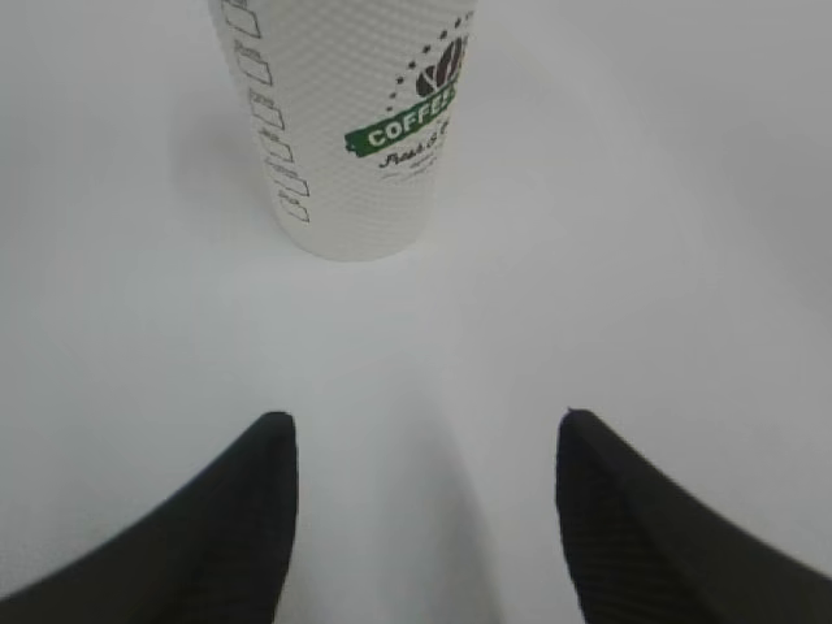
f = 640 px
tool tip to the paper cup at [345, 83] (centimeters): 9
